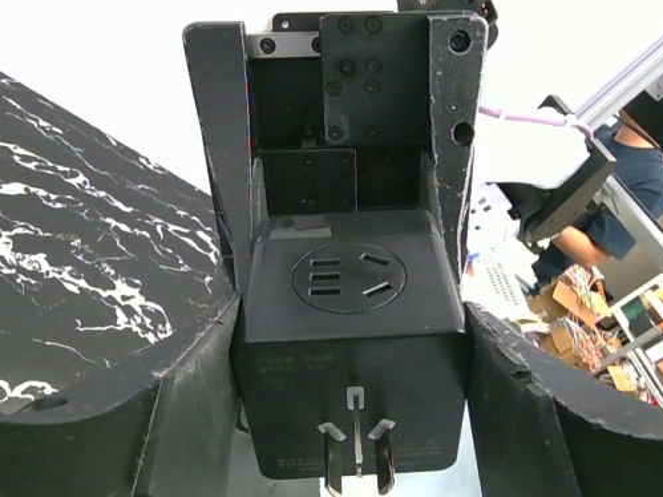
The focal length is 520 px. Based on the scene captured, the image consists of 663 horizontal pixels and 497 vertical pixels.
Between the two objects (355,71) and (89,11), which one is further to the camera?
(89,11)

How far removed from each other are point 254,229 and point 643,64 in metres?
0.77

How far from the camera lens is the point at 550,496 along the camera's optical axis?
7.6cm

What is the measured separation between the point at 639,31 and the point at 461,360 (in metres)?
0.80

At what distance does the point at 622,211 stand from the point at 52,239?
2.980 feet

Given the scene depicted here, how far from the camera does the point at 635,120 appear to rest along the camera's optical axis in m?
0.85

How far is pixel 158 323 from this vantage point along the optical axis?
0.56 meters

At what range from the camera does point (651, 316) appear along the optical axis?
12.406 ft

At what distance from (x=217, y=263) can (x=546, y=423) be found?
2.071 feet

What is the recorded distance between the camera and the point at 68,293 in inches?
20.12

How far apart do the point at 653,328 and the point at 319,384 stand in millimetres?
4313

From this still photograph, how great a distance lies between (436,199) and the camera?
186mm

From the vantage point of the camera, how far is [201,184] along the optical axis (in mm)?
776

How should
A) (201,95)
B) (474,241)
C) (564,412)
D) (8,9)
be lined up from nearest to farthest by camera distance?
(564,412), (201,95), (474,241), (8,9)

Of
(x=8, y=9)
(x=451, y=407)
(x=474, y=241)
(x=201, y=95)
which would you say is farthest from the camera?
(x=8, y=9)

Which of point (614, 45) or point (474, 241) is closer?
point (474, 241)

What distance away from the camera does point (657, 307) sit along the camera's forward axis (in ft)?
12.27

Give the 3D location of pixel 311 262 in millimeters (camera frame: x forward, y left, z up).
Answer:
(150, 6, -4)

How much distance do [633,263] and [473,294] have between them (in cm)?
380.9

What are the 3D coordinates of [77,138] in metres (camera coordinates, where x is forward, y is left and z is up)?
(0.664, 0.317, 0.137)

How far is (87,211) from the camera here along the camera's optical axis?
594mm

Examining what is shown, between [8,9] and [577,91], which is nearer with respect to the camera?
[8,9]

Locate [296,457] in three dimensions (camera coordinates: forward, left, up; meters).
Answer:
(0.148, 0.010, -0.059)
